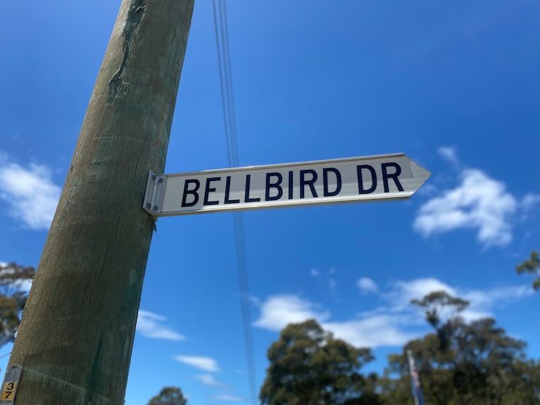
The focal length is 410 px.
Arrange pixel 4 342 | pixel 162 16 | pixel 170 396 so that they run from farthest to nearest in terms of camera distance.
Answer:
pixel 170 396 > pixel 4 342 > pixel 162 16

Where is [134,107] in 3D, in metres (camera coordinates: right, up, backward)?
(-0.46, 0.32, -1.39)

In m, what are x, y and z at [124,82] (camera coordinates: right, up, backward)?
(-0.51, 0.42, -1.43)

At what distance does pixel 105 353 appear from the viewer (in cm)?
103

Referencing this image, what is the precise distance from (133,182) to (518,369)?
39.0m

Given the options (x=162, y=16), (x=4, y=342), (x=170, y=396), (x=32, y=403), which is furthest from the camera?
(x=170, y=396)

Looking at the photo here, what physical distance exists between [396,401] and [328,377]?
696 cm

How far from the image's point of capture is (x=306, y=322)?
3694cm

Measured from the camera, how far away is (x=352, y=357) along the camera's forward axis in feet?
114

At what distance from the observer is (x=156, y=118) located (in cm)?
142

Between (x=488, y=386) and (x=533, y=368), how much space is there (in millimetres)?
4480

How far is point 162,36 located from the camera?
1554 millimetres

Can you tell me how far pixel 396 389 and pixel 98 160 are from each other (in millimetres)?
40616

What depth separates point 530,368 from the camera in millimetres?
33048

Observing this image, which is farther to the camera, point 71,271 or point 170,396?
point 170,396

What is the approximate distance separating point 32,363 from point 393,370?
4042 cm

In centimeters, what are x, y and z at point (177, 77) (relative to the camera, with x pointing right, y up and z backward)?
(-36, 48, -159)

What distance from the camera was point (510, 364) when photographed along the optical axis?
31.9m

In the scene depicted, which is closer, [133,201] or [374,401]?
[133,201]

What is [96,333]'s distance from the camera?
3.40 feet

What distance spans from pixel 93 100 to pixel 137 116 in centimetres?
21

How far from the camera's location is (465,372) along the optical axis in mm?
31911

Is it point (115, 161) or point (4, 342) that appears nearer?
point (115, 161)
